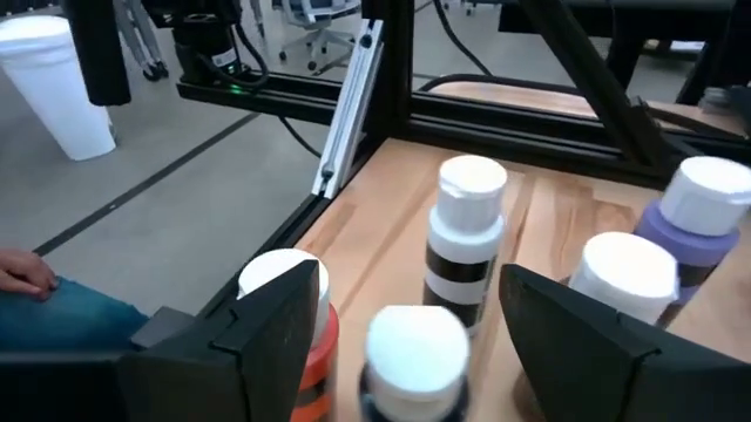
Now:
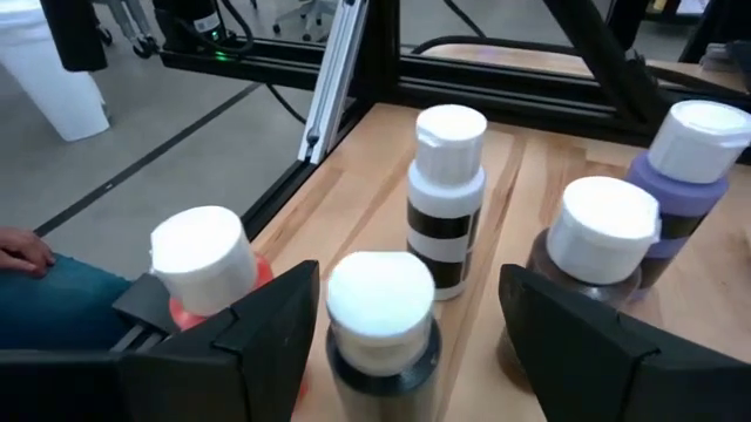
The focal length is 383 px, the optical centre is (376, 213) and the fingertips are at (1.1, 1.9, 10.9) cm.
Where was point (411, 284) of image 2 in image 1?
[448, 339]
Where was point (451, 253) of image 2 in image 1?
[468, 296]
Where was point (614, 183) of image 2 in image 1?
[632, 240]
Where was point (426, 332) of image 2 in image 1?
[458, 389]
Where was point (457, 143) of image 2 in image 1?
[478, 195]
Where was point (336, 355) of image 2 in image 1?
[370, 407]
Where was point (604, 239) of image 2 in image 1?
[626, 297]
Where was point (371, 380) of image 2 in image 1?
out of view
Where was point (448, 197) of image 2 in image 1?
[468, 244]
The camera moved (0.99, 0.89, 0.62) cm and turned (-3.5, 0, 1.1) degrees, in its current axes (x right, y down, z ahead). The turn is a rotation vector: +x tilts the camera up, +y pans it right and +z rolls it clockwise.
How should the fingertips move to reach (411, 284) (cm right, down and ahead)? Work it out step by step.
Same point in image 1: (448, 339)
Lens distortion: small
Corrected for the turn = (448, 339) rotated by (3.5, 0, -1.1) degrees = (449, 312)
Disparity in x = 449 - 411 = 38 px
Pixels from centre = 449 - 376 = 73 px
Depth = (focal length * move right - pixels from centre * move ahead) / disparity = (383 * 0.99 - 73 * 0.62) / 38 = (379.17 - 45.26) / 38 = 333.91 / 38 = 8.8 cm
Right of the camera = (x - centre x) * depth / focal length = (411 - 376) * 8.8 / 383 = 0.8 cm
Down from the camera = (y - centre y) * depth / focal length = (284 - 213) * 8.8 / 383 = 1.6 cm
Offset = (right, down, depth) - fingertips = (0.8, 1.6, 8.8) - (1.1, 1.9, 10.9) = (-0.3, -0.3, -2.1) cm
Would closing now pinch that exact spot? yes
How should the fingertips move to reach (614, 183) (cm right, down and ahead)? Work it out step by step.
Same point in image 1: (632, 240)
Lens distortion: small
Corrected for the turn = (632, 240) rotated by (3.5, 0, -1.1) degrees = (632, 212)
Disparity in y = 212 - 183 = 29 px
Pixels from centre = 212 - 213 = -1 px
Depth = (focal length * move down - pixels from centre * move ahead) / disparity = (383 * 0.89 - (-1) * 0.62) / 29 = (340.87 - (-0.62)) / 29 = 341.49 / 29 = 11.8 cm
Right of the camera = (x - centre x) * depth / focal length = (614 - 376) * 11.8 / 383 = 7.3 cm
Down from the camera = (y - centre y) * depth / focal length = (183 - 213) * 11.8 / 383 = -0.9 cm
Offset = (right, down, depth) - fingertips = (7.3, -0.9, 11.8) - (1.1, 1.9, 10.9) = (6.2, -2.8, 0.9) cm
Would closing now pinch that exact spot? no
